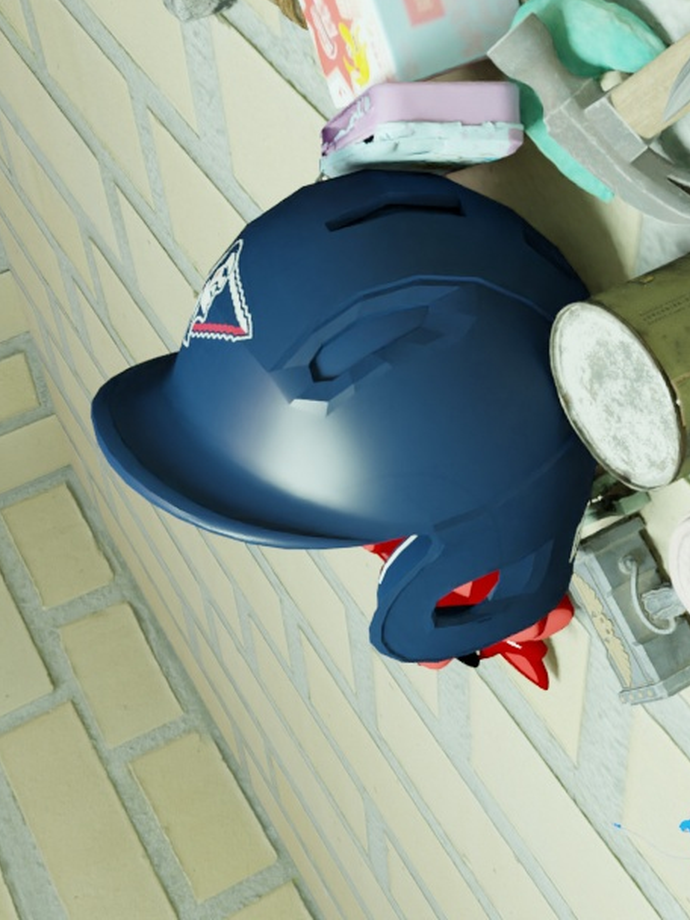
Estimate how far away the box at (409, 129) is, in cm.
72.7
